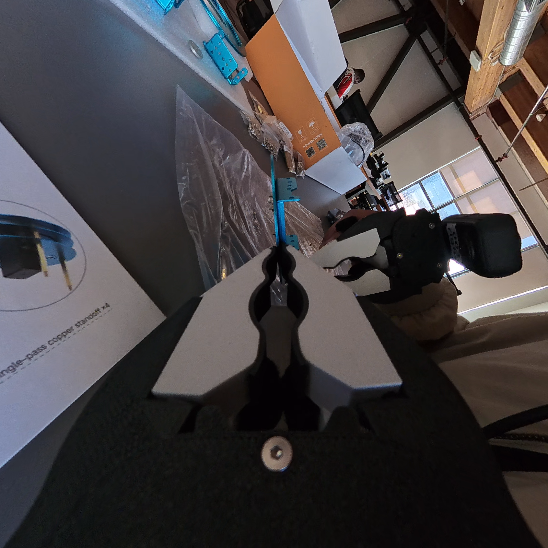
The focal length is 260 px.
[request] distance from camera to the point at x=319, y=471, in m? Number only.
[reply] 0.047
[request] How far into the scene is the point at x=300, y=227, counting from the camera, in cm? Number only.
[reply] 37.2
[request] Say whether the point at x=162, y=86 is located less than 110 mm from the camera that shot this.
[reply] nope
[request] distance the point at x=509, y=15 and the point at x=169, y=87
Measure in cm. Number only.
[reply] 522.2
